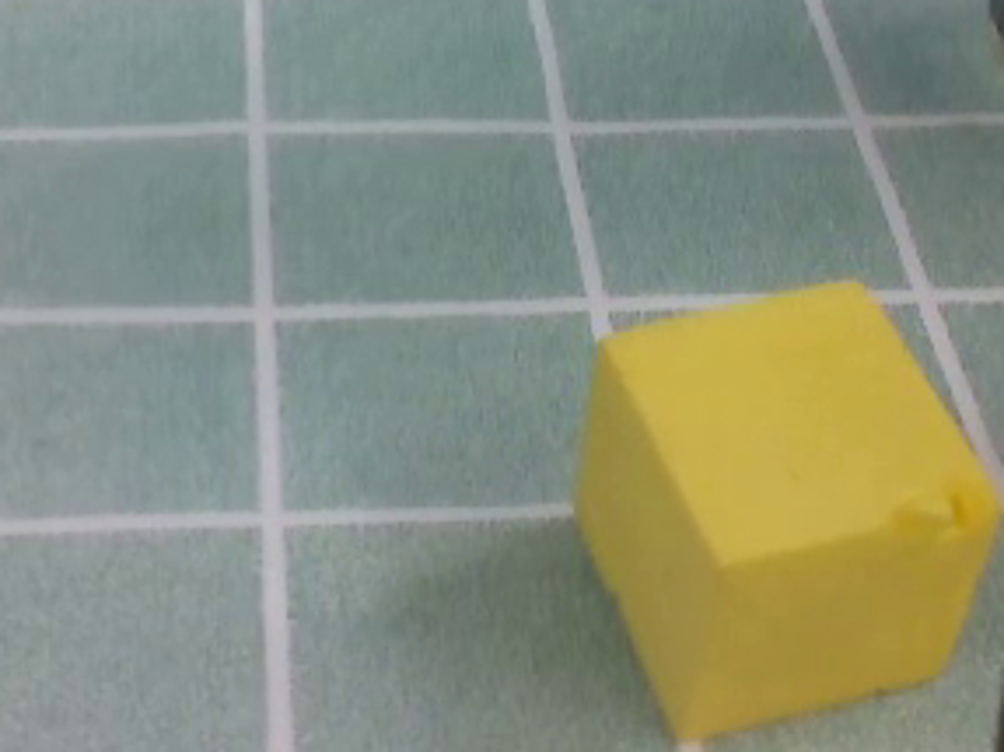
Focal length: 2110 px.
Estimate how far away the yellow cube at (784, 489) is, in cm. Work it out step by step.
Real size ≈ 4.8 cm
Edge pixels: (738, 304), (838, 705)
Apparent size = √((838 - 738)² + (705 - 304)²) = 413 px
Distance from the camera = focal length × real size / apparent size = 2110 × 4.8 / 413 = 24.5 cm
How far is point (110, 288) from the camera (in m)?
0.300
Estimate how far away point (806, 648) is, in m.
0.238
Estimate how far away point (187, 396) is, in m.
0.285
